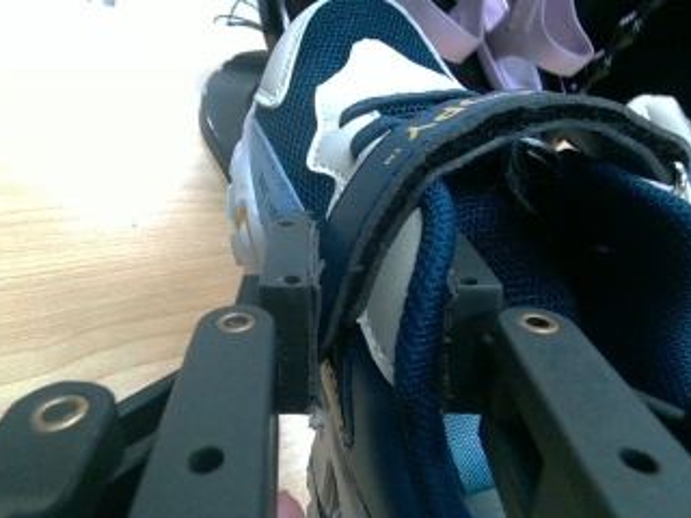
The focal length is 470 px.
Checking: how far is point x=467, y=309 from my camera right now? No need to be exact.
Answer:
about 0.08 meters
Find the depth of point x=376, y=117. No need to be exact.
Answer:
about 0.11 meters
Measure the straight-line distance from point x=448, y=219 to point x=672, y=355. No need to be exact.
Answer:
about 0.05 meters
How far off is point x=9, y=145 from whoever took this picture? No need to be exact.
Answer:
about 0.28 meters
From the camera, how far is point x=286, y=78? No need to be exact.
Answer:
about 0.14 meters
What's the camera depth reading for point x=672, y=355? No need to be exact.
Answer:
about 0.09 meters
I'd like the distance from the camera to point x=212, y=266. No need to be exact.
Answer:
about 0.28 meters
